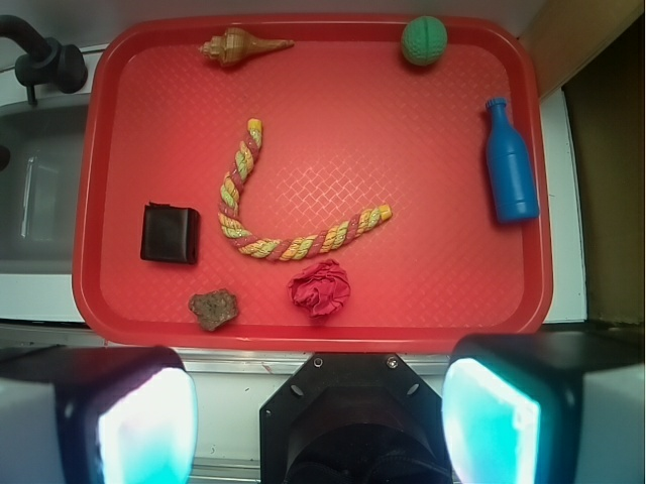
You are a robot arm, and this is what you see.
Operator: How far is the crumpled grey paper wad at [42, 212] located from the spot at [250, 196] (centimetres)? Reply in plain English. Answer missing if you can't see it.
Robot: missing
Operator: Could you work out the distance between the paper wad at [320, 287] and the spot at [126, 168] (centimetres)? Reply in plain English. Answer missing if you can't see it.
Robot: The straight-line distance between the paper wad at [320, 287] and the spot at [126, 168] is 20.9 cm.
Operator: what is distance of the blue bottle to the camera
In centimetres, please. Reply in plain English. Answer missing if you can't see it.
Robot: The blue bottle is at a depth of 26.8 cm.
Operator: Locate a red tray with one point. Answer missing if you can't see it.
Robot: [434, 292]
